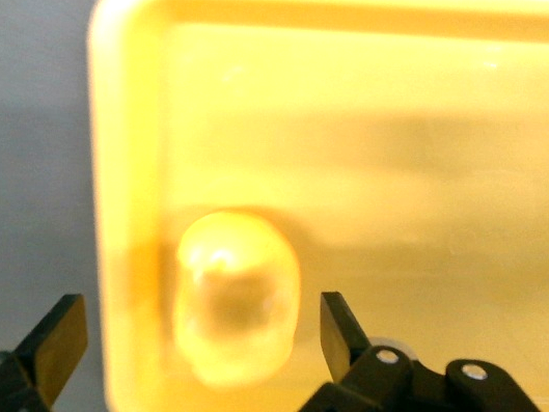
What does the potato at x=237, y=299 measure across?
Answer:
around 61 mm
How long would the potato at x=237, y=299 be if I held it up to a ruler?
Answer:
around 90 mm
